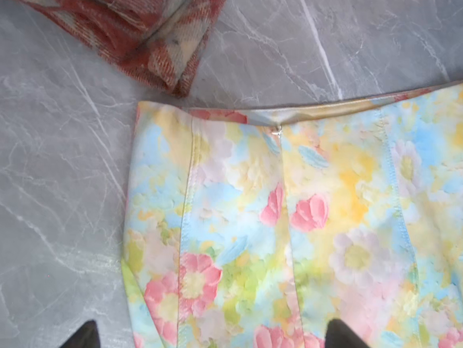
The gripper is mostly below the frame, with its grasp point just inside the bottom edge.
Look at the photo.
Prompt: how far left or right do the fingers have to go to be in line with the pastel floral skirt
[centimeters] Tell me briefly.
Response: Roughly 13.0 centimeters right.

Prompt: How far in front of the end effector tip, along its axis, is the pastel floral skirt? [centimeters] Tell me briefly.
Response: 14.6 centimeters ahead.

